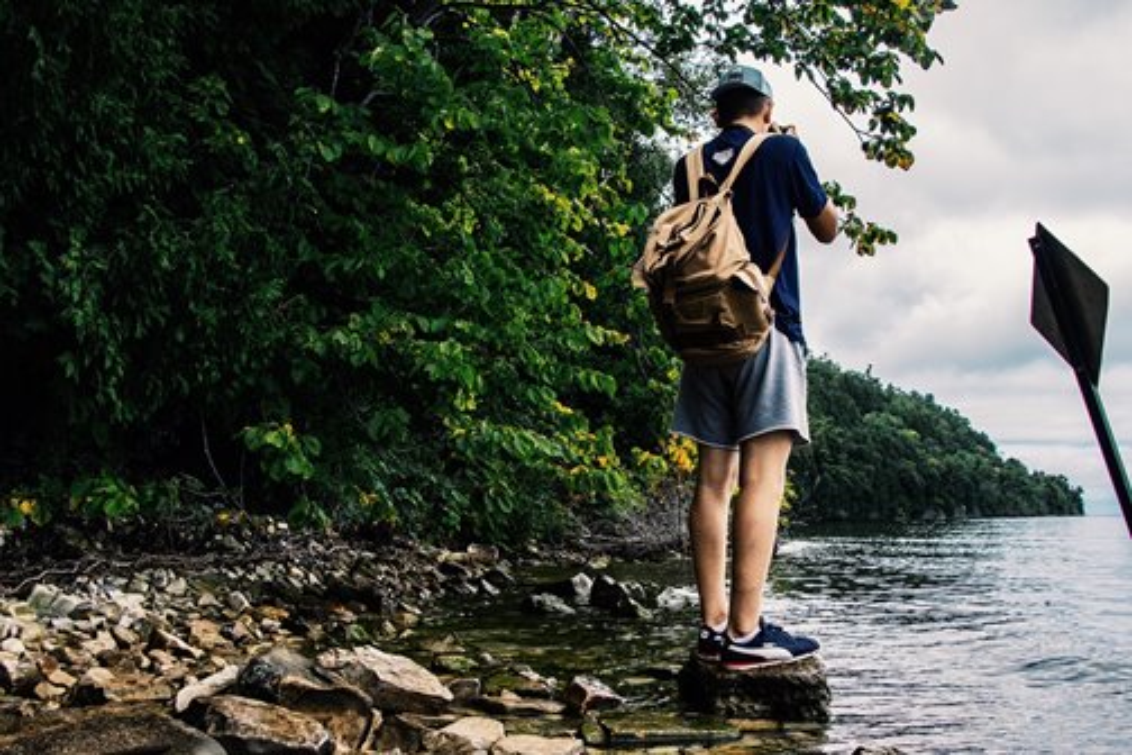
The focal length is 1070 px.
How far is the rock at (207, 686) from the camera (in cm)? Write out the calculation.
Endpoints: (173, 703), (241, 668)
True size: about 28.6 cm
Size in the image = sqrt((241 - 173)^2 + (703 - 668)^2) = 76 px
Distance = focal length * true size / size in the image = 1070 * 28.6 / 76 = 402.7 cm
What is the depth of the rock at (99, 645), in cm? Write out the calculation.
Endpoints: (84, 650), (110, 631)
True size: about 14.9 cm
Size in the image = sqrt((110 - 84)^2 + (650 - 631)^2) = 32 px
Distance = focal length * true size / size in the image = 1070 * 14.9 / 32 = 498.2 cm
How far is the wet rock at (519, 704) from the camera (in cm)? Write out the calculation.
Endpoints: (472, 701), (565, 706)
True size: about 36.5 cm
Size in the image = sqrt((565 - 472)^2 + (706 - 701)^2) = 93 px
Distance = focal length * true size / size in the image = 1070 * 36.5 / 93 = 419.9 cm
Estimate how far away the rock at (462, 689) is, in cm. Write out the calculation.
Endpoints: (447, 686), (482, 686)
True size: about 14.3 cm
Size in the image = 482 - 447 = 35 px
Distance = focal length * true size / size in the image = 1070 * 14.3 / 35 = 437.2 cm
